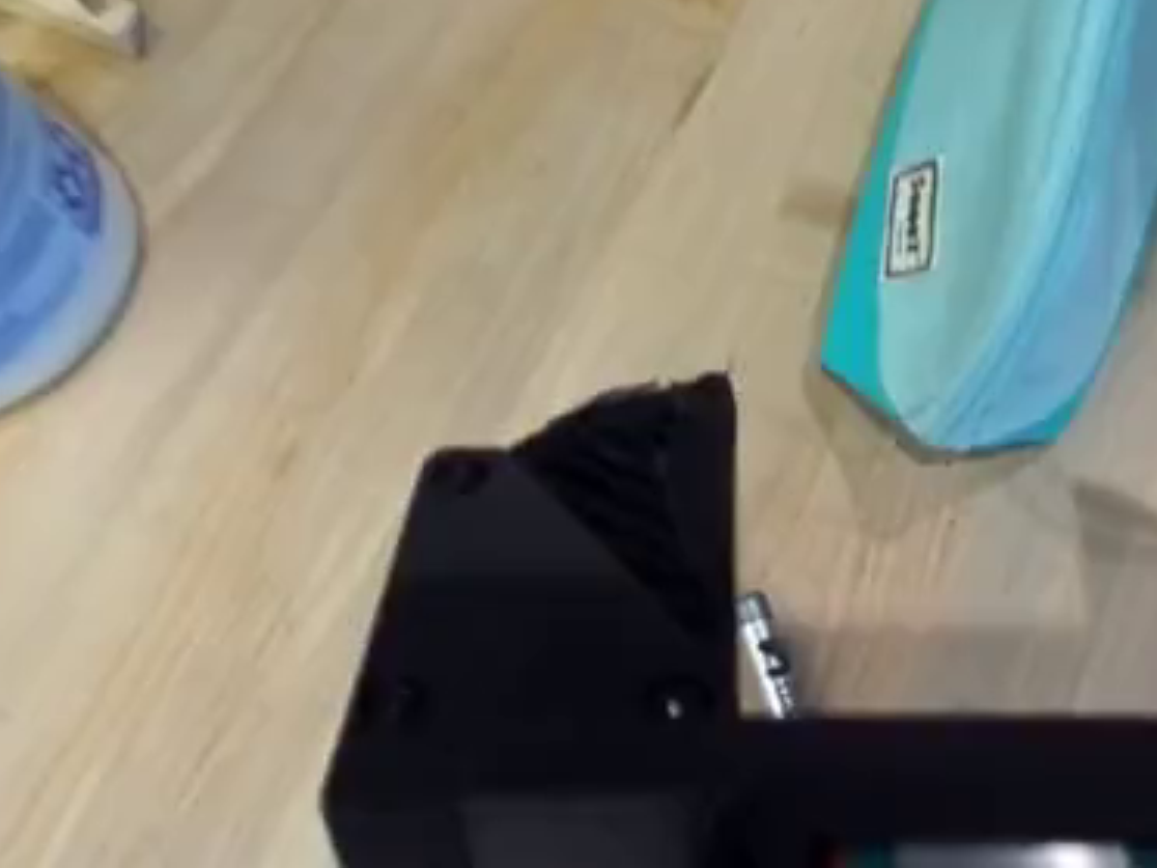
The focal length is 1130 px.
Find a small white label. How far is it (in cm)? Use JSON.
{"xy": [915, 185], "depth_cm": 31.6}
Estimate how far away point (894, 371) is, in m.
0.313
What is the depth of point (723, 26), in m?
0.396
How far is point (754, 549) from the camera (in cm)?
32.9
